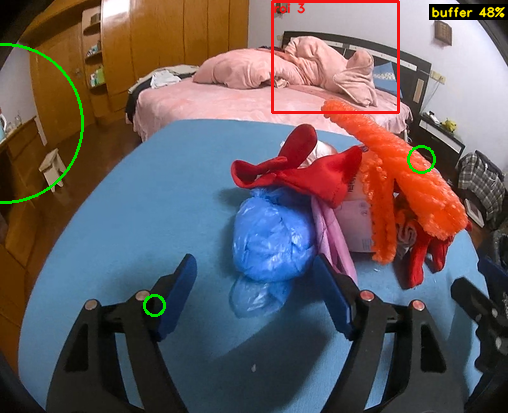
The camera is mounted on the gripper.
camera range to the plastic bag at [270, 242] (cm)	11.8
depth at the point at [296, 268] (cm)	11.8
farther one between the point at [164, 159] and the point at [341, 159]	point at [164, 159]
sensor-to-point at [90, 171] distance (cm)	119.3
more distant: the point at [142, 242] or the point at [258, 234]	point at [142, 242]
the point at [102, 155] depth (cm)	137.3
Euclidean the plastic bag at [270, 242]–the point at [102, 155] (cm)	198.5
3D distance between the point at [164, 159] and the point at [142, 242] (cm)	14.5
